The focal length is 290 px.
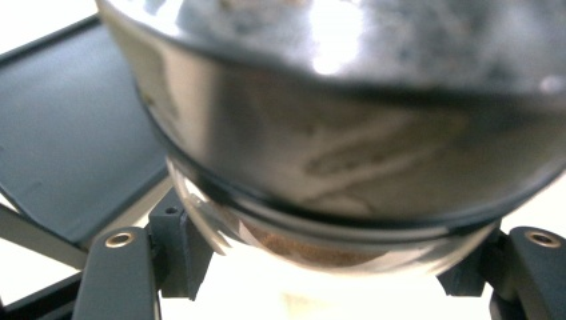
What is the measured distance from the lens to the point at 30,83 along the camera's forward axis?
0.843 ft

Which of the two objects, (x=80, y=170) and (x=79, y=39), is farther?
(x=79, y=39)

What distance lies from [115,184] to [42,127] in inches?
3.44

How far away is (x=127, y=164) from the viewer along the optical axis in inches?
8.69

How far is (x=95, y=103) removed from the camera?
25.1 centimetres

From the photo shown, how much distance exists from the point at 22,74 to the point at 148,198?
0.601 ft

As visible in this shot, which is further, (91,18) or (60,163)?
(91,18)

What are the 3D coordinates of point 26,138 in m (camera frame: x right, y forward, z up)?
(-0.202, 0.225, 0.018)

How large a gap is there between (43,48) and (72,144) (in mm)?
134

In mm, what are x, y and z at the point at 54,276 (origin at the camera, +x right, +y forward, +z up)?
(-147, 184, -75)

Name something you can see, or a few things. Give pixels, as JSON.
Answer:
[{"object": "glass jar", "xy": [334, 154]}]

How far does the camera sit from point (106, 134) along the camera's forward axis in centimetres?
23.5

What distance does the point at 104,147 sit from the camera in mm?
227

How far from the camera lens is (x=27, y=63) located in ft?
0.89

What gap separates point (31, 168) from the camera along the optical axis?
0.21m

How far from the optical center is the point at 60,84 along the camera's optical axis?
25.9 cm

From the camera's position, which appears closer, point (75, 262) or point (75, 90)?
point (75, 262)

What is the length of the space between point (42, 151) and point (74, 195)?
51mm
